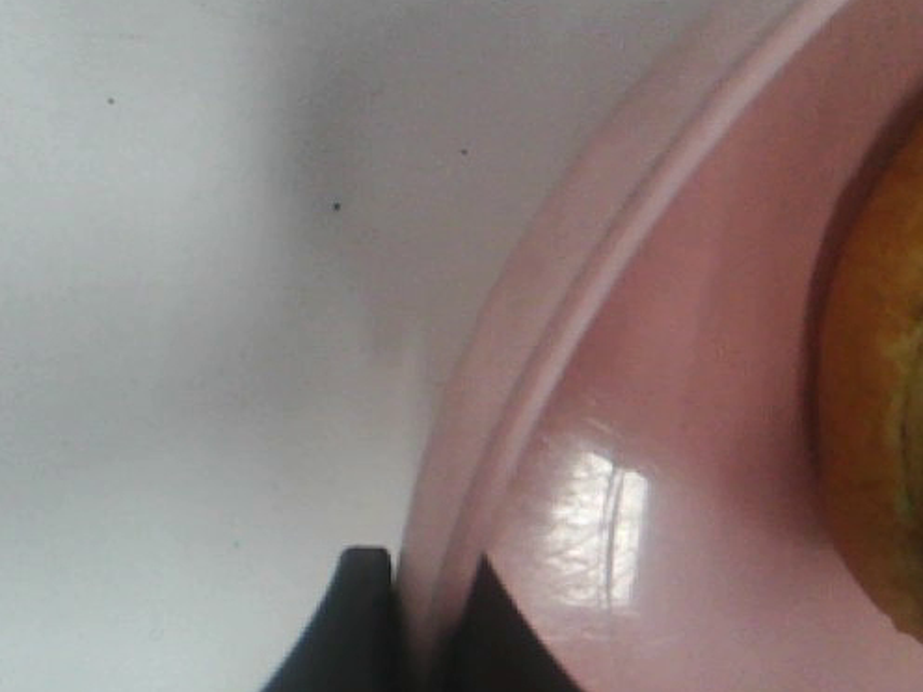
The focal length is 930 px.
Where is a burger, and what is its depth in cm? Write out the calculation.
Pixel: (918, 376)
Edge pixels: (904, 123), (904, 631)
Size in the image = 631 - 123 = 508 px
Actual size ≈ 7.0 cm
Depth = focal length * actual size / size in the image = 930 * 7.0 / 508 = 12.8 cm
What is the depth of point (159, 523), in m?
0.158
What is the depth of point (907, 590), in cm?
12.9
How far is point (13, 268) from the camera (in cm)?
13.7
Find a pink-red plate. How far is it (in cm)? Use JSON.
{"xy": [683, 519], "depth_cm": 12.9}
